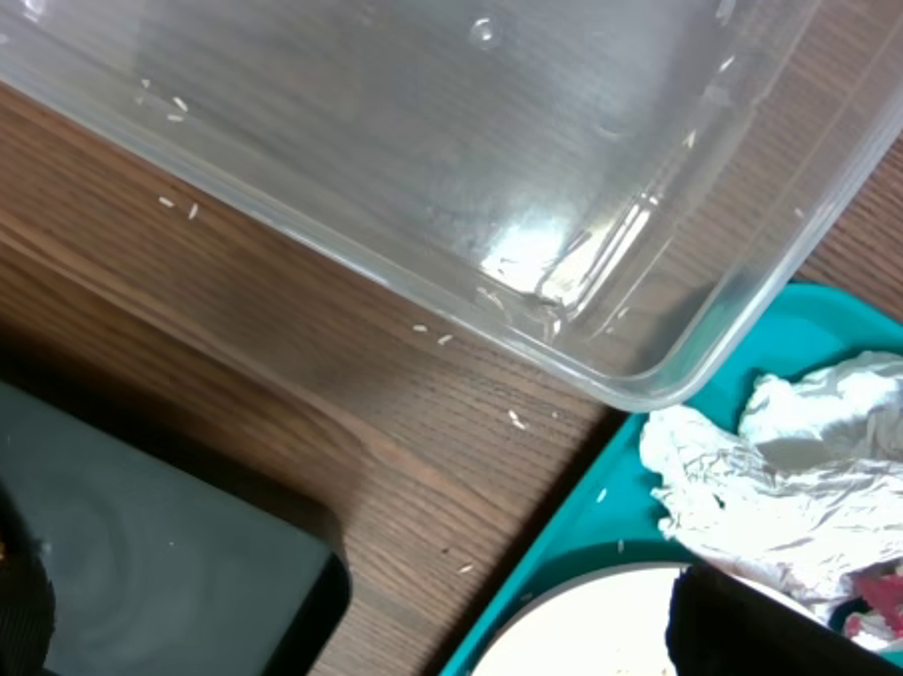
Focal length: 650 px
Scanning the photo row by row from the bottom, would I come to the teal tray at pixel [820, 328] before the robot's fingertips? No.
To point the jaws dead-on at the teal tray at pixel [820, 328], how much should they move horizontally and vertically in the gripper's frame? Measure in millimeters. It's 189 mm to the right and 32 mm down in the gripper's frame.
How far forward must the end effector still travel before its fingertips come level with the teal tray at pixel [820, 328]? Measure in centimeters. It's 17.3 cm.
